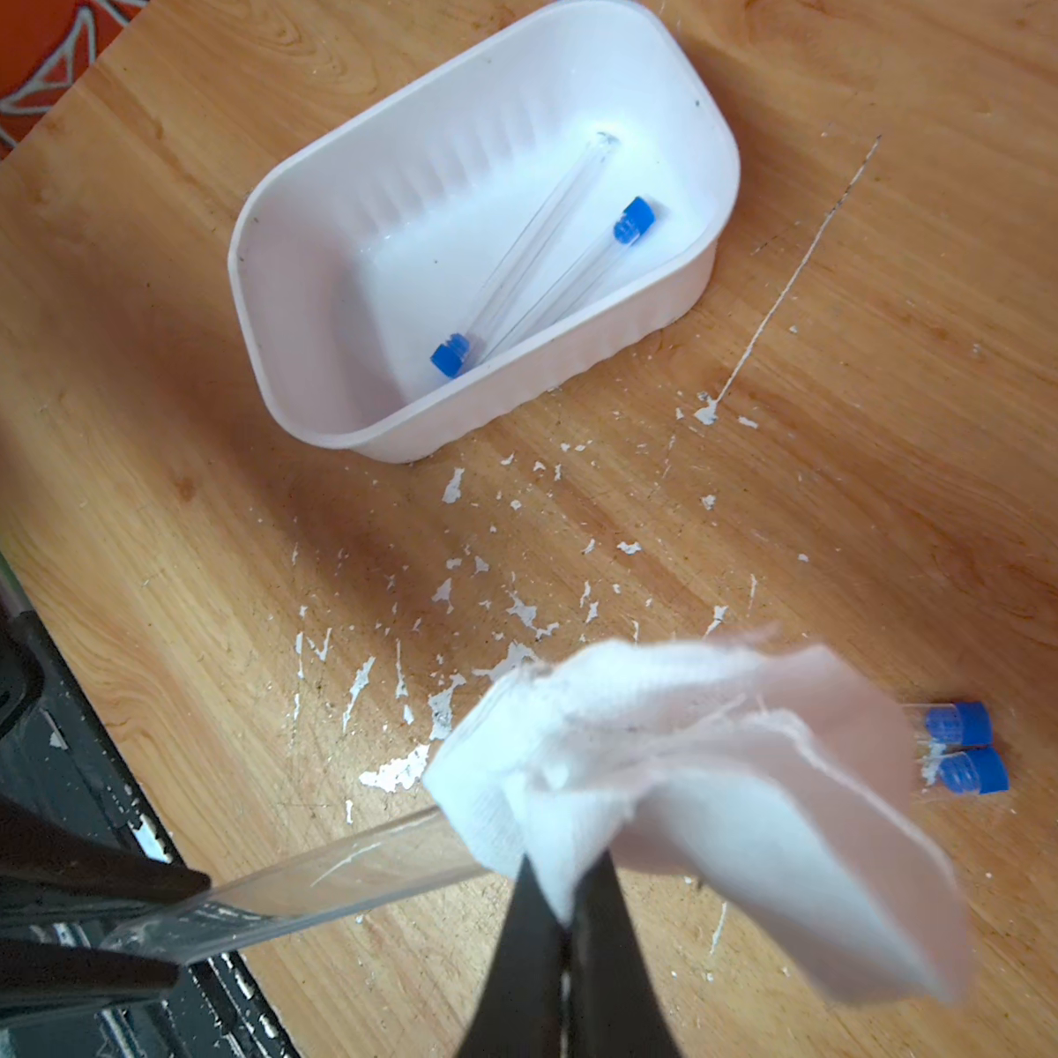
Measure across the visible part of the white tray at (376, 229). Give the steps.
Actual size: about 16.9 cm
Edges: (396, 91), (563, 380)
Apparent size = sqrt((563 - 396)^2 + (380 - 91)^2) = 334 px
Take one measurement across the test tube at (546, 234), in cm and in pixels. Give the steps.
Actual size: about 16.6 cm
Edges: (445, 375), (616, 138)
Apparent size = sqrt((616 - 445)^2 + (375 - 138)^2) = 292 px
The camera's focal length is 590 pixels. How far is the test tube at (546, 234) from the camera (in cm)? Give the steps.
Depth = focal length * actual size / apparent size = 590 * 16.6 / 292 = 33.5 cm
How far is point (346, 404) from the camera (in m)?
0.336
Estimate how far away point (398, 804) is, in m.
0.295
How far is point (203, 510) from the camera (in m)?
0.359
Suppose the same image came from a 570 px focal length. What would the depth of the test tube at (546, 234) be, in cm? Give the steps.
Depth = focal length * actual size / apparent size = 570 * 16.6 / 292 = 32.4 cm
